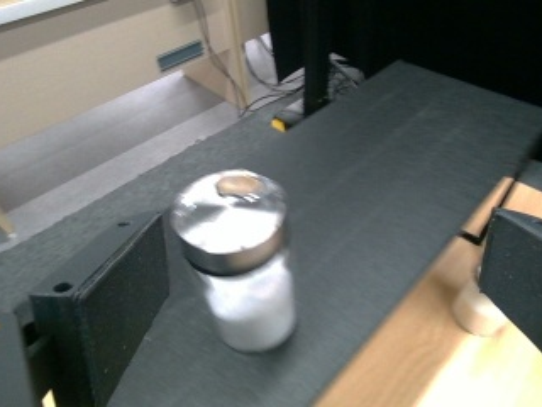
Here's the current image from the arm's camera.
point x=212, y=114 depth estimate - 7.3 feet.
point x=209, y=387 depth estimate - 0.9 feet.
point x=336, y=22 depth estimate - 5.1 feet.
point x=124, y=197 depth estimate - 5.9 feet.
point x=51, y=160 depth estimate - 6.7 feet.
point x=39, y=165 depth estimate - 6.6 feet.
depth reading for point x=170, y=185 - 6.0 feet.
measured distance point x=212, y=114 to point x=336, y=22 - 3.1 feet.
